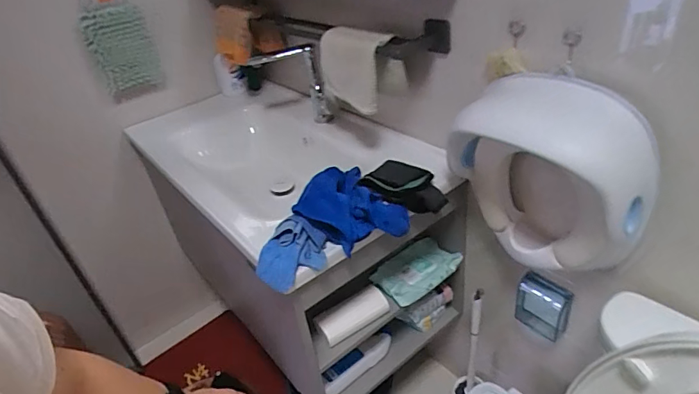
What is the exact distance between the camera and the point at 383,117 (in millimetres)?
1065

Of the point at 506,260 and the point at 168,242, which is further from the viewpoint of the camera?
the point at 168,242

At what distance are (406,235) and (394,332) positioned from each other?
39.6 centimetres

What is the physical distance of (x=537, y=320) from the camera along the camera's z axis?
3.107 feet

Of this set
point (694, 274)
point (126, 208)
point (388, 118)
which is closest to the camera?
point (694, 274)

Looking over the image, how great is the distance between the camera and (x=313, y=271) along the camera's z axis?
0.732 metres

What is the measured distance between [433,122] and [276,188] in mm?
442

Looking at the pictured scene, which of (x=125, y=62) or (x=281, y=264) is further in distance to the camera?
(x=125, y=62)

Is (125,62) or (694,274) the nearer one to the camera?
(694,274)

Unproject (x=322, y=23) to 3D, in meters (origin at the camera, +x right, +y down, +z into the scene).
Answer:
(-0.062, -0.393, 1.004)

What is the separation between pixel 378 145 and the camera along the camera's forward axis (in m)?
1.119

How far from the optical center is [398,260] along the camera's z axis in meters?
1.068

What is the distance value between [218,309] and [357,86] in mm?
1033

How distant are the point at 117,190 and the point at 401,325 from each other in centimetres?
98.1

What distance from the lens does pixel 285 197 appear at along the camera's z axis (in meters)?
1.155

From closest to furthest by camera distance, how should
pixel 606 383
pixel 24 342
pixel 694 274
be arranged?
pixel 24 342 → pixel 606 383 → pixel 694 274

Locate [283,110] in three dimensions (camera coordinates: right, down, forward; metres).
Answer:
(-0.196, -0.255, 1.312)

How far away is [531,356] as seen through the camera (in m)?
1.146

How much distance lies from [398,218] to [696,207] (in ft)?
1.596

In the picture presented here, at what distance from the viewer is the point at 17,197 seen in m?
1.013

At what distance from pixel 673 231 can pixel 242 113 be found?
103.9cm

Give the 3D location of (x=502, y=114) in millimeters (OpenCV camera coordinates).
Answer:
(235, -127, 681)

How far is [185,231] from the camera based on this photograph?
140.4cm
